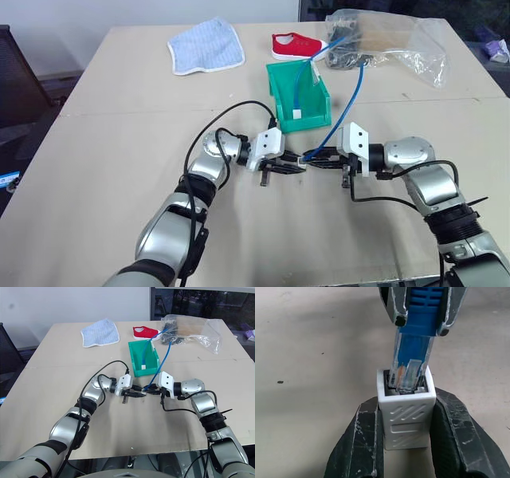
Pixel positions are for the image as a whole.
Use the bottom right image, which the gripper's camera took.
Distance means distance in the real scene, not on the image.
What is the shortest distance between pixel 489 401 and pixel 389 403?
0.053 meters

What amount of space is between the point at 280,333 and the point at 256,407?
6.7cm

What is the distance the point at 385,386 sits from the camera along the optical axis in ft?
0.284

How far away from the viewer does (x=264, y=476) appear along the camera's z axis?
9.4 cm

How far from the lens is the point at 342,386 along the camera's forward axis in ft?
0.397

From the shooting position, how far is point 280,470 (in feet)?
0.310

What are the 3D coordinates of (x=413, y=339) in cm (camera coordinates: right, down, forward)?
(1.0, -1.4, 7.2)

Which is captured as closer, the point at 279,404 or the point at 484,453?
the point at 484,453

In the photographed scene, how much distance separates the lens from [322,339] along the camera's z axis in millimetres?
152

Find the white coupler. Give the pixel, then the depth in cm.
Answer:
[406, 417], 8.4 cm

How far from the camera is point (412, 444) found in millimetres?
94

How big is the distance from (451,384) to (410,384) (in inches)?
1.60

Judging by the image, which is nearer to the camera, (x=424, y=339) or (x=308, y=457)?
(x=424, y=339)

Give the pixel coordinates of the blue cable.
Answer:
(421, 312)

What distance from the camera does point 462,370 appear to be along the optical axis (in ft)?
0.393

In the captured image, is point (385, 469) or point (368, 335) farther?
point (368, 335)

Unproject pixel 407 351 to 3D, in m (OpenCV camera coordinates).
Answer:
(0.008, -0.010, 0.075)

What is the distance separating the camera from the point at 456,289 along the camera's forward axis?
6.3 centimetres

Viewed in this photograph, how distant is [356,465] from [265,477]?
0.056 m
